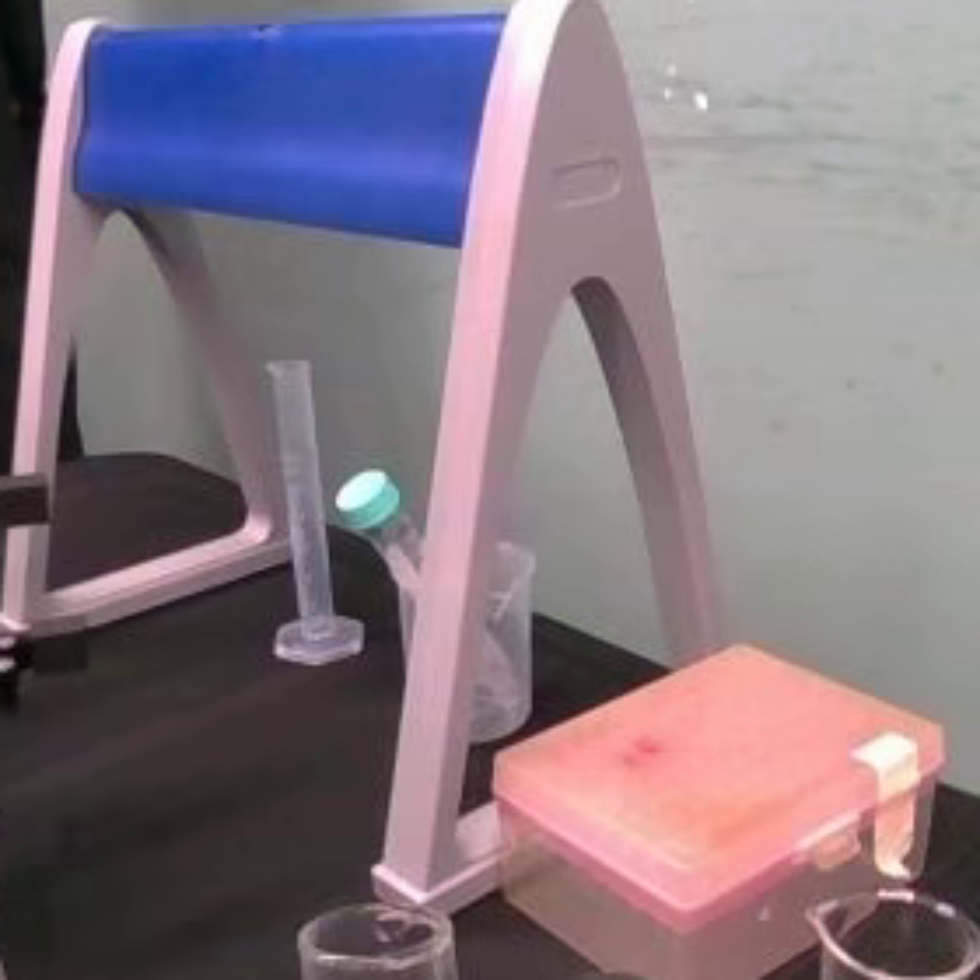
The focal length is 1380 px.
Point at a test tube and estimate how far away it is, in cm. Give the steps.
Pixel: (320, 635)
Opposite edges: (312, 403), (319, 662)
Apparent size = √((319 − 312)² + (662 − 403)²) = 259 px
Physical size ≈ 11.7 cm
Distance from the camera = focal length × physical size ÷ apparent size = 1380 × 11.7 ÷ 259 = 62.3 cm
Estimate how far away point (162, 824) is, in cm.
50.9
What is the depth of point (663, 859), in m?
0.380
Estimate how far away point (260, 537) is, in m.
0.722
